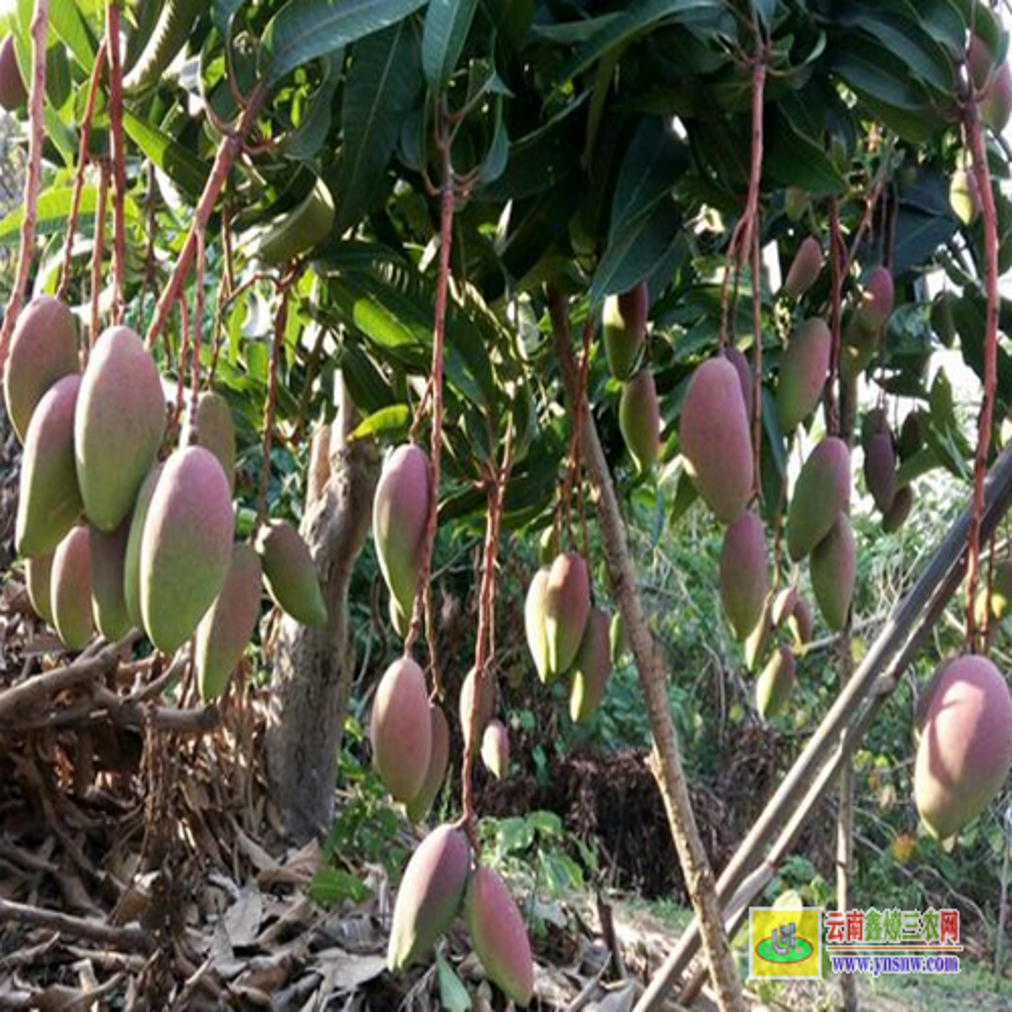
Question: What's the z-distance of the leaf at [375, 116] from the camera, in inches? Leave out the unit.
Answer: 55.3

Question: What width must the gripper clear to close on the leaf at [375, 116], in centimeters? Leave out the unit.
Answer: 4.4

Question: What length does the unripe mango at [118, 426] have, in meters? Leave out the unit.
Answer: 0.122

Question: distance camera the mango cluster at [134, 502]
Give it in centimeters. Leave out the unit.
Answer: 118.3

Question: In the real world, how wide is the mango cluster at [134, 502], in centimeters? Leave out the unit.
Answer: 15.1

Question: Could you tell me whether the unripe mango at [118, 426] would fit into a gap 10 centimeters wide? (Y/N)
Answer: Y

